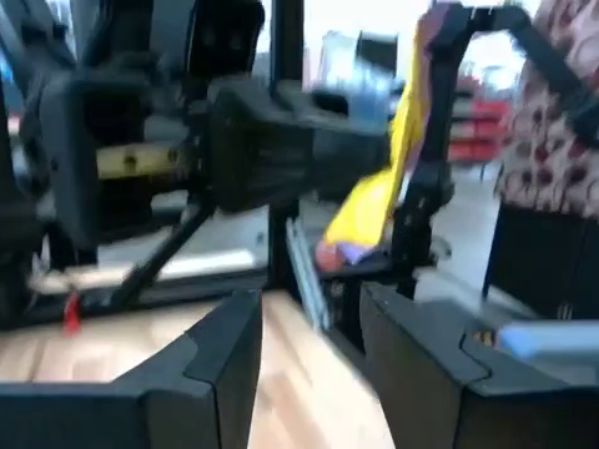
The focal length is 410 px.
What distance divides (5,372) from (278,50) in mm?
471

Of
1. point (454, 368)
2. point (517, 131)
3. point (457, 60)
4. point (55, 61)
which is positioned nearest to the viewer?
point (454, 368)

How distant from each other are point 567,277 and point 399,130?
230.5 cm

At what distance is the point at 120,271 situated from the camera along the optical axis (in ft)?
1.97

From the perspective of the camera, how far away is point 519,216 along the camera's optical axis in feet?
7.51

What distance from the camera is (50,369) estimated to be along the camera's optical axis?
400 mm

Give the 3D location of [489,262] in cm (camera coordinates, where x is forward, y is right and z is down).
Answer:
(250.7, 114.7, 23.1)

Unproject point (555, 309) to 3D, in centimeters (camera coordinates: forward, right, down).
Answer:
(212.1, 130.5, 43.7)

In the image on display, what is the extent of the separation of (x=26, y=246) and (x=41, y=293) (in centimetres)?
9.0

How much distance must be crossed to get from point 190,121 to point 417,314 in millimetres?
132

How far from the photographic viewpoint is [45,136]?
5.35 inches

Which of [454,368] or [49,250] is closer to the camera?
[454,368]

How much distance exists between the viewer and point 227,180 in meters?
0.17

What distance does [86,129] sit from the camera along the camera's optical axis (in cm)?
13.3

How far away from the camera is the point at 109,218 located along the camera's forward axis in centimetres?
14.7

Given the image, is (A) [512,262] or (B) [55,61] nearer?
(B) [55,61]

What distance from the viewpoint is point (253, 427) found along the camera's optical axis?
1.121 ft
